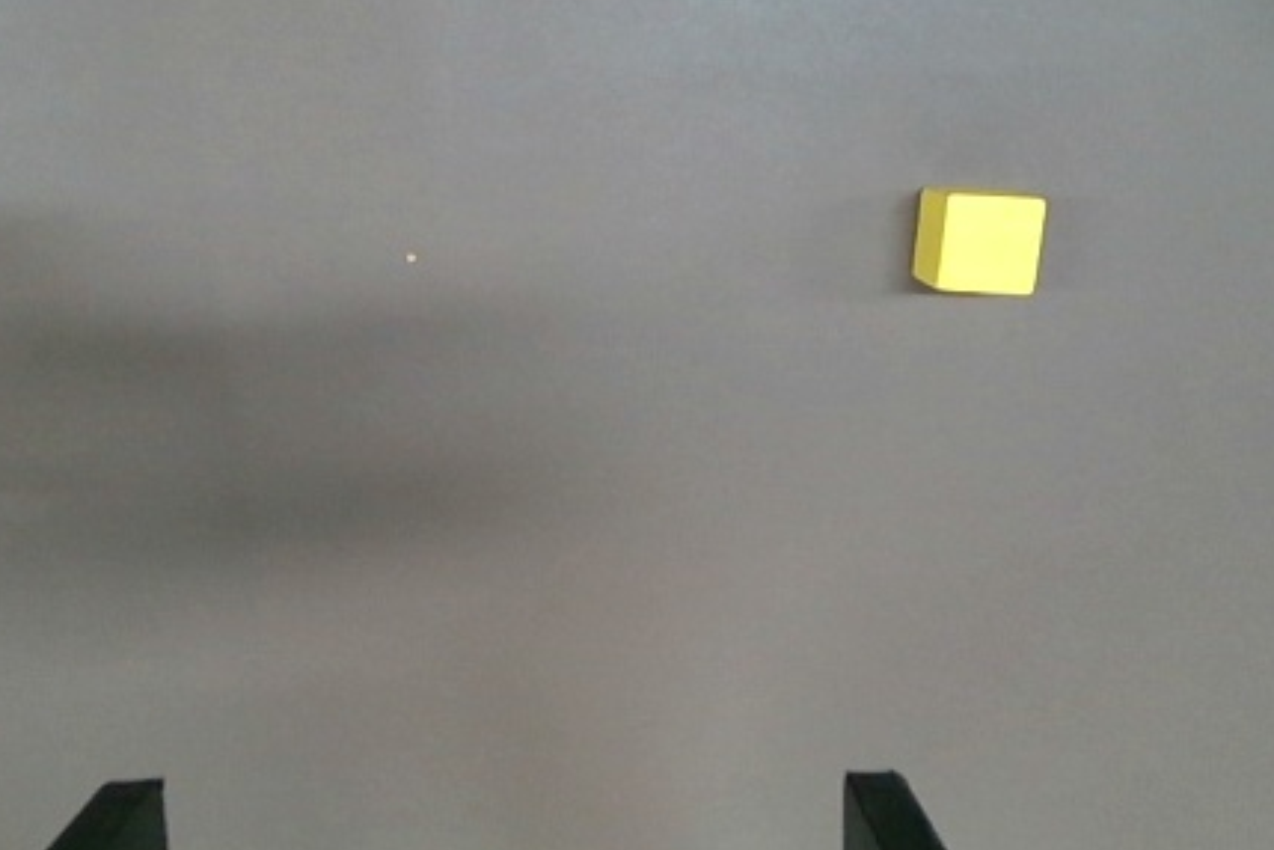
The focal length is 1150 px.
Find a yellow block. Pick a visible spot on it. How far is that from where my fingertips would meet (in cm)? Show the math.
Where the fingertips would meet: at (508, 797), depth ≈ 16.4 cm
Yellow block: at (984, 242), depth ≈ 57.3 cm
Ahead = object depth − fingertip depth = 57.3 − 16.4 = 40.9 cm
Right of the fingertips ≈ 21.1 cm
Down from the fingertips ≈ -12.8 cm
Distance = √(ahead² + right² + down²) = √(40.9² + 21.1² + (-12.8)²) = 47.8 cm
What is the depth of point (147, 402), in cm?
64.6
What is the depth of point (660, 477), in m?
0.652
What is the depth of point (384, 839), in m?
0.709
